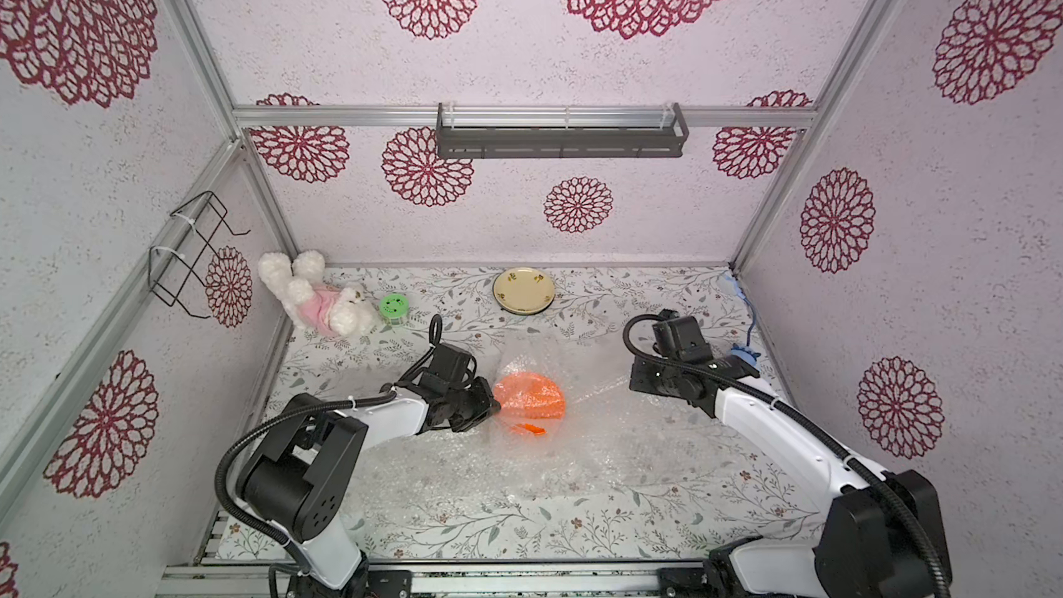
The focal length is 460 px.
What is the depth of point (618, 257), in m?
1.27
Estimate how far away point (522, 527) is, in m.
0.82
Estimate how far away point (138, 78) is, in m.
0.72
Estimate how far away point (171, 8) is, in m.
0.77
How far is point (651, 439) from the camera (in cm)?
92.1
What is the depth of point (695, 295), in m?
1.18
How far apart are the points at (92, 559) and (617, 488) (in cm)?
81.6
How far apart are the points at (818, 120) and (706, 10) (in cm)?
33.9
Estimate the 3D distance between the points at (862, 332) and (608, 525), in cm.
59.7
